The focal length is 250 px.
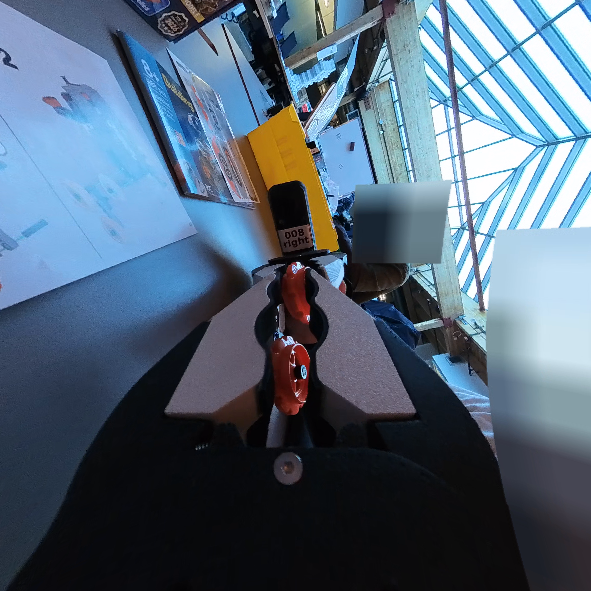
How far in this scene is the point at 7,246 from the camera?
0.087m

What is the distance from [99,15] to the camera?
17.9cm

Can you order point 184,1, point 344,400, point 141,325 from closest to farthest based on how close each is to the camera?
point 344,400, point 141,325, point 184,1

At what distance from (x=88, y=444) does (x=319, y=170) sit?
1.700 m

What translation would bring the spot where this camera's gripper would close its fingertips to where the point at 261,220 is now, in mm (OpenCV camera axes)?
(-56, -110, 260)

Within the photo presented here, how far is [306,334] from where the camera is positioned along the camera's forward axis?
269 millimetres

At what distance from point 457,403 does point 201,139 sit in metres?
0.324

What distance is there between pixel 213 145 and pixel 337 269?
0.776 ft

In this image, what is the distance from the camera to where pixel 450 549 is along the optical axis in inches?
1.58

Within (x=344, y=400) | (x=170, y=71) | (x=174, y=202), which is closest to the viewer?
(x=344, y=400)

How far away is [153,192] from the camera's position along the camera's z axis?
0.175 m

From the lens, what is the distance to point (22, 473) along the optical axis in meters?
0.079

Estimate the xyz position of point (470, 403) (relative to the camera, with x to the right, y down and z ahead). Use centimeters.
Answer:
(25.4, 15.7, 36.0)

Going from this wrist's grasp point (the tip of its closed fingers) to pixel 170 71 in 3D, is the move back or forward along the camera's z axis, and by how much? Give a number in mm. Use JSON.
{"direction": "forward", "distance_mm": 107}

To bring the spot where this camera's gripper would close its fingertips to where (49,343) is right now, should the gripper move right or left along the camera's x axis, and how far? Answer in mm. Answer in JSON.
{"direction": "left", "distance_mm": 94}

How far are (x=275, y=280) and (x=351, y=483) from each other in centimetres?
9.0

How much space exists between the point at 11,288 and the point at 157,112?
0.187 meters

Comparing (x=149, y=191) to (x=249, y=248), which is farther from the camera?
(x=249, y=248)

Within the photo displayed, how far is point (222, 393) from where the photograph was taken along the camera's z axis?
0.069 m

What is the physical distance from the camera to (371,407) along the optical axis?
65 millimetres

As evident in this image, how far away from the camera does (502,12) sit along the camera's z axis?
4.513m

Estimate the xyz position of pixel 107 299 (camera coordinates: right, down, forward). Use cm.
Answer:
(-9.3, 0.2, 12.2)

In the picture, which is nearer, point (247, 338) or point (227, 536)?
point (227, 536)

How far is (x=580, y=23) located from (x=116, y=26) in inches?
275.97

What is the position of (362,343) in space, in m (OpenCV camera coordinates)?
(0.023, 0.016, 0.085)

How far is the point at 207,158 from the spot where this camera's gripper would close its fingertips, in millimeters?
207

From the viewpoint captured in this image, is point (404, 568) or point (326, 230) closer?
point (404, 568)
